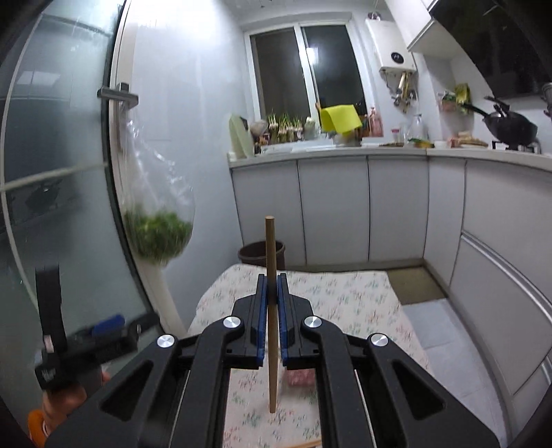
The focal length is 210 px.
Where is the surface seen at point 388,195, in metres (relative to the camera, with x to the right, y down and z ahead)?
(0.660, -0.188, 1.075)

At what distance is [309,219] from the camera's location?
1223 mm

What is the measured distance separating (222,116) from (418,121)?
4.737 feet

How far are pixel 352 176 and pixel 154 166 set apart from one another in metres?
1.01

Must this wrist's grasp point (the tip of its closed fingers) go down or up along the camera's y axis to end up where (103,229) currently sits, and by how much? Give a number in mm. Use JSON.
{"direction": "up", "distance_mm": 34}

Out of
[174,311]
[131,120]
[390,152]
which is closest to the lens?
[131,120]

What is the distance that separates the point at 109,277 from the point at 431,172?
1.45 meters

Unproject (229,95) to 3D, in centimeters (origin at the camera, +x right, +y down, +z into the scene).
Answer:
(-29.1, -90.0, 121.8)

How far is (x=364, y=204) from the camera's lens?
1125mm

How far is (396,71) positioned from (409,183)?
1.02m

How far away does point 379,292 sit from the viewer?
596 millimetres

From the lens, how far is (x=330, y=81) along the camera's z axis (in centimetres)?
149.6

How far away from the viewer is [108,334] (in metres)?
0.13

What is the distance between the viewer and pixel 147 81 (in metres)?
0.51

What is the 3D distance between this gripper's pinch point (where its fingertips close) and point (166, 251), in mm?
338

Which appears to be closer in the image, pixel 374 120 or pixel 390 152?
pixel 390 152

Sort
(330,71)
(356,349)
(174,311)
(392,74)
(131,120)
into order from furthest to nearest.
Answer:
(330,71)
(392,74)
(174,311)
(131,120)
(356,349)

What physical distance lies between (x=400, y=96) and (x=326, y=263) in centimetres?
143.1

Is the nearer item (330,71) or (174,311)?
(174,311)

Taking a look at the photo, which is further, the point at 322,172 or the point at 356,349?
the point at 322,172

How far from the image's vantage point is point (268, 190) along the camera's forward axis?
3.996 feet

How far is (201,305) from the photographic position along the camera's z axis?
23.62 inches

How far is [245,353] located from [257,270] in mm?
736

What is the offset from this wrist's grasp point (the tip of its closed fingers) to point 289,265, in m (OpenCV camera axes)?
(0.107, 0.197, 1.214)

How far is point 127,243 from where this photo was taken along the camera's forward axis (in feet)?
1.27

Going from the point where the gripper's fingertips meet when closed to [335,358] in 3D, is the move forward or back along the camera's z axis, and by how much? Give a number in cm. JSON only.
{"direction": "back", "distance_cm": 7.5}

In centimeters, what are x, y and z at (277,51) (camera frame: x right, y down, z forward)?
(4.6, -164.9, 147.7)
